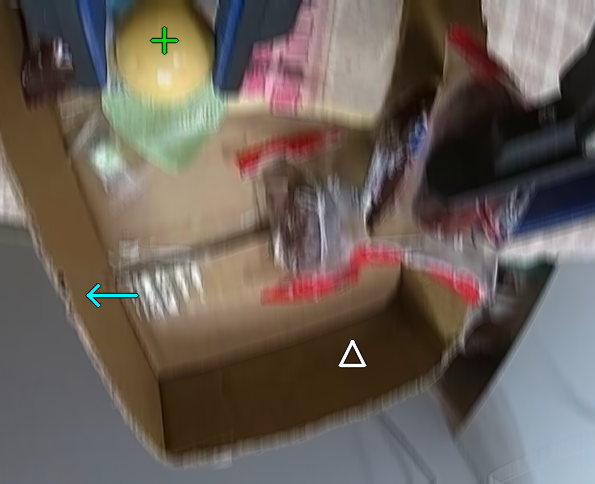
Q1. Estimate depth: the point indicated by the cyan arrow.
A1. 17.7 centimeters.

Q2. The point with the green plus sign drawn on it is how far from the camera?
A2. Its depth is about 9.7 centimeters.

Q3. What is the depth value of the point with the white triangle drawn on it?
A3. 27.2 centimeters from the camera.

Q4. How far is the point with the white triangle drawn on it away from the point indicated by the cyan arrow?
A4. Looks like 15.5 centimeters.

